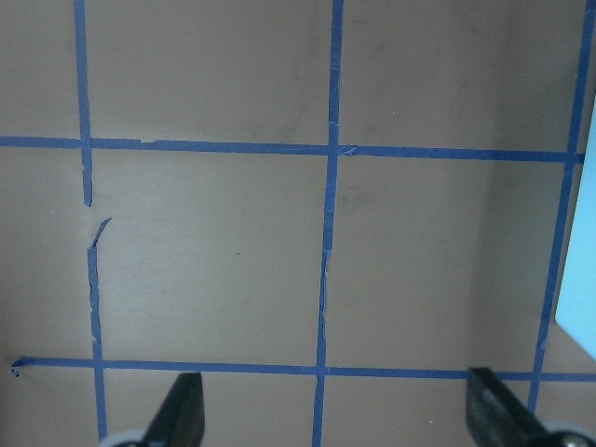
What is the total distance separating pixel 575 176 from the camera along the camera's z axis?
434mm

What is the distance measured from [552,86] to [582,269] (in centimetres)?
18.1

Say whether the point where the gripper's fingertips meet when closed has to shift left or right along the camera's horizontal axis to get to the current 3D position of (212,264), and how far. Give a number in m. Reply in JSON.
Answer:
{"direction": "left", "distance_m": 0.104}

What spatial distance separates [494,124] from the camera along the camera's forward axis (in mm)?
425

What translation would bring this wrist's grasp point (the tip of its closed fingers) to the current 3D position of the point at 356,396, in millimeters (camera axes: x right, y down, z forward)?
(51, 136, 325)

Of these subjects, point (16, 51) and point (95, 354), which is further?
point (95, 354)

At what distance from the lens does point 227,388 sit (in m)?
0.485

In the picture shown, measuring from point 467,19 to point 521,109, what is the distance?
10.1cm

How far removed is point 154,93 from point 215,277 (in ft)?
0.641

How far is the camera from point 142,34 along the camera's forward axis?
1.352 ft

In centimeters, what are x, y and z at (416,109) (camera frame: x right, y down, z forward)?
(11.4, -11.2, 42.3)

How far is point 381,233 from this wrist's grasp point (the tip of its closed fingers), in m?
0.301

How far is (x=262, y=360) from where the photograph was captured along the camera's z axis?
478 millimetres

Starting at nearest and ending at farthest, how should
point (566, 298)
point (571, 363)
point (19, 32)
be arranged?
1. point (19, 32)
2. point (566, 298)
3. point (571, 363)

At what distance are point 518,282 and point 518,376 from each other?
0.110 meters

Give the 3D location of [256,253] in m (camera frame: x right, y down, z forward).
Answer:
(-0.045, 0.032, 0.454)

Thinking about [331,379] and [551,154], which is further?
[331,379]

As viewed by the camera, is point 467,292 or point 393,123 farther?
point 467,292

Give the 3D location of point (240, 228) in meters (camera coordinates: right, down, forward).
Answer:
(-0.061, 0.005, 0.448)

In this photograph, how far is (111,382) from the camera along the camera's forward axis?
0.485 metres

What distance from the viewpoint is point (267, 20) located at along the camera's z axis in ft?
1.339

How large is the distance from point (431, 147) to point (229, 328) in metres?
0.283

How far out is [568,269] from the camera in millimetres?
446

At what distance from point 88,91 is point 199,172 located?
132 mm

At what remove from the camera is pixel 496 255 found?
0.452m

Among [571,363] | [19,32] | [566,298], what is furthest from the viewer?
[571,363]

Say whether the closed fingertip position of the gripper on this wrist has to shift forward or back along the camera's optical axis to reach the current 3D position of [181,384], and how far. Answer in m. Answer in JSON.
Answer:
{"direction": "back", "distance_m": 0.025}
